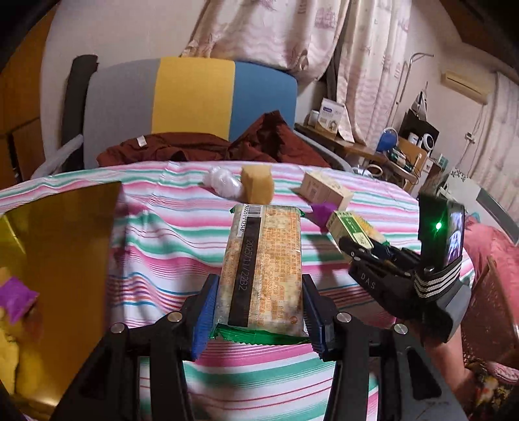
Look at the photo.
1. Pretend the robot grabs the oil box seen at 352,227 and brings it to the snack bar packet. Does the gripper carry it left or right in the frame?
Left.
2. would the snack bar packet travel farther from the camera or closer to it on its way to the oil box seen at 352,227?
Farther.
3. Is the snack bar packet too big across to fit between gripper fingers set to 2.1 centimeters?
Yes.
